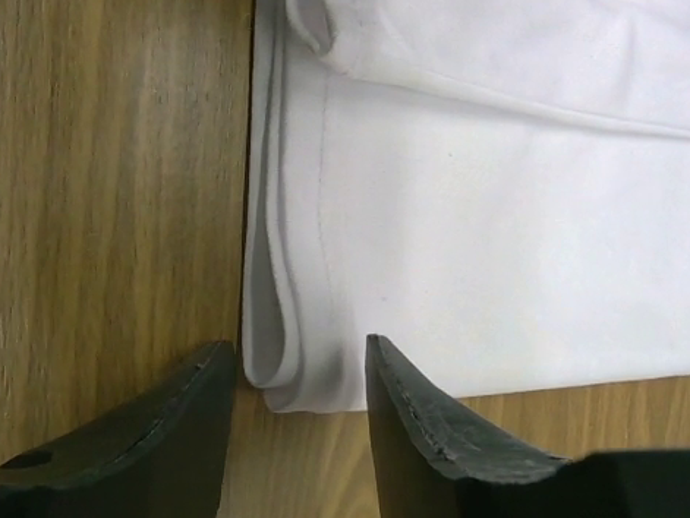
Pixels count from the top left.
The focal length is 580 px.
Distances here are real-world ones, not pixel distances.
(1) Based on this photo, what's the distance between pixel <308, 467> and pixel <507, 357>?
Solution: 7.7 centimetres.
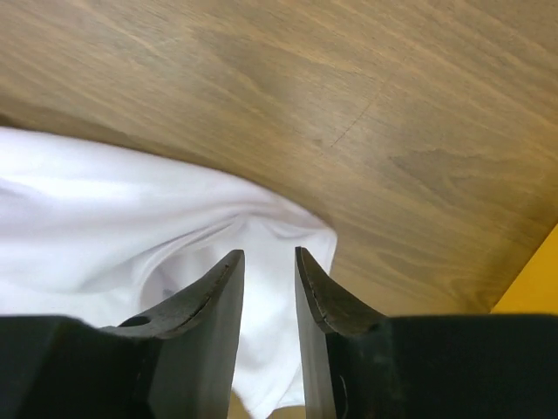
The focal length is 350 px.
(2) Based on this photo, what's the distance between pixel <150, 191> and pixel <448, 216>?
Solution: 18.8 centimetres.
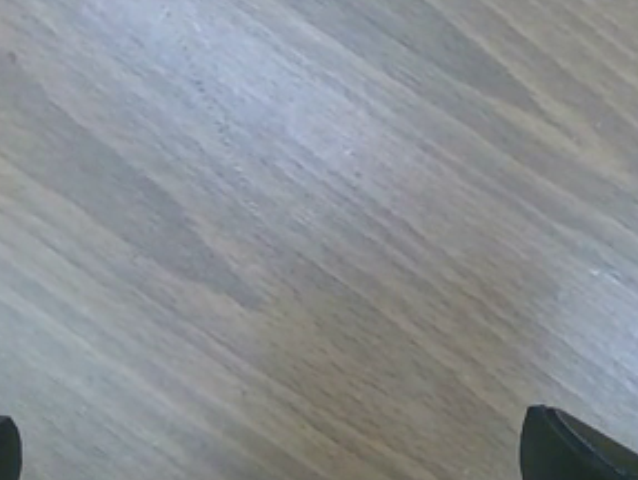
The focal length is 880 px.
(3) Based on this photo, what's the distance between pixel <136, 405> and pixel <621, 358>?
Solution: 12.5 centimetres.
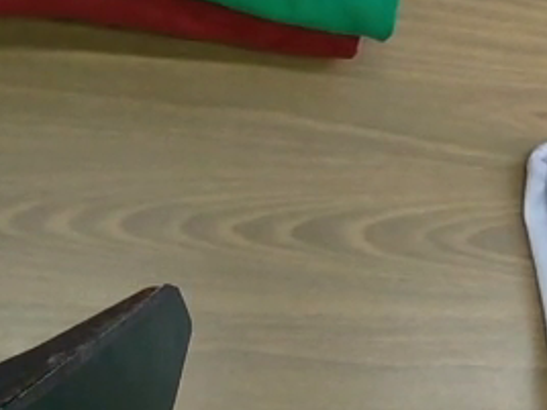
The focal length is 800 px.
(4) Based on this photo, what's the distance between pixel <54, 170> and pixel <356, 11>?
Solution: 15.2 centimetres.
